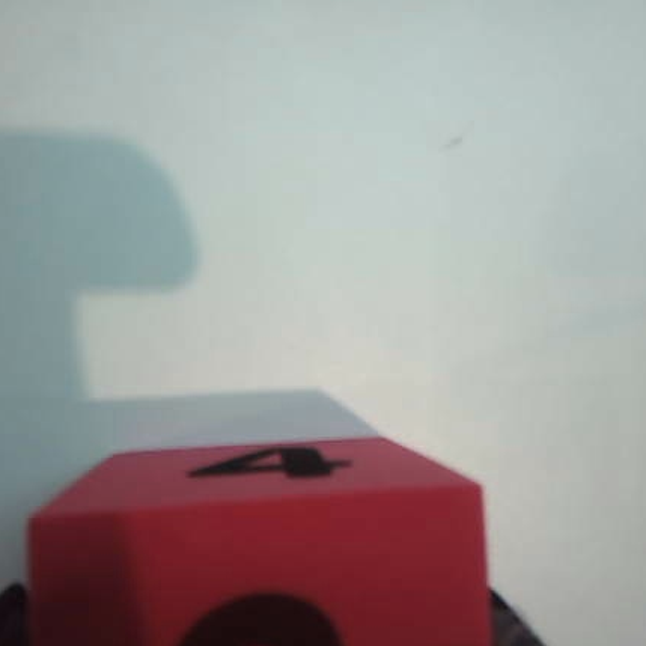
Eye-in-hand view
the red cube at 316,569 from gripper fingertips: 1.0 inches
